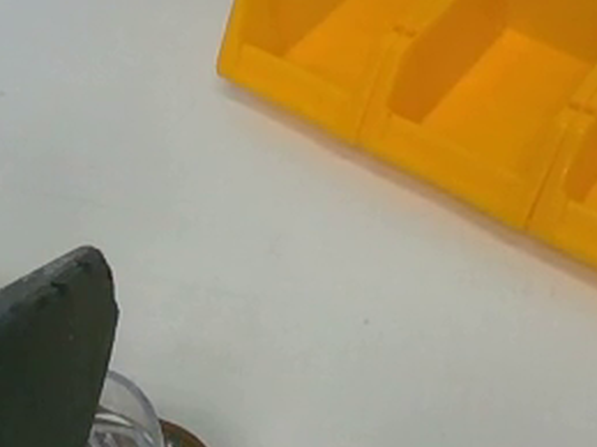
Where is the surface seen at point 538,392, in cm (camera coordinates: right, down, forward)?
(12.9, 9.1, 47.6)

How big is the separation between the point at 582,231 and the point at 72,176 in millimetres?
332

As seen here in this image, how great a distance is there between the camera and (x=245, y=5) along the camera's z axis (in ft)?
1.954

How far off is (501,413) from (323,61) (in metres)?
0.291

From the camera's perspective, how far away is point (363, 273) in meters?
0.537

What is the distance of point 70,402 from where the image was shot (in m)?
0.133

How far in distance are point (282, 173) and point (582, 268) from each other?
0.200 metres

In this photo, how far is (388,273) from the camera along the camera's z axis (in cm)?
53.5

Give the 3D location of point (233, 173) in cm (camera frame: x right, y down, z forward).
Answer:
(-4.1, -3.3, 59.6)

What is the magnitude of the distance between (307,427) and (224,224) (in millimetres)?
148

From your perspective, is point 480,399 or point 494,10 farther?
point 494,10

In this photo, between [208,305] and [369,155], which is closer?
[208,305]

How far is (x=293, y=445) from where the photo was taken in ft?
1.567

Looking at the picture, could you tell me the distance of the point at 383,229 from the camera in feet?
1.817

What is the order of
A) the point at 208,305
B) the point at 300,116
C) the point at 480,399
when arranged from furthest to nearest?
the point at 300,116, the point at 208,305, the point at 480,399

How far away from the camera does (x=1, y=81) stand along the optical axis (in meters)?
0.675

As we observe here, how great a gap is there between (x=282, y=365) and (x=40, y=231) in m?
0.188

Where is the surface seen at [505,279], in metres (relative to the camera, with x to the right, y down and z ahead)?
(0.122, 0.033, 0.521)

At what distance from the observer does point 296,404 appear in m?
0.491

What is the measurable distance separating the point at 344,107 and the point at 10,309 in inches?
18.19

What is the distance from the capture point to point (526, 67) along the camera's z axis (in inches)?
24.29

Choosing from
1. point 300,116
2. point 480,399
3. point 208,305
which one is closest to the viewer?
point 480,399
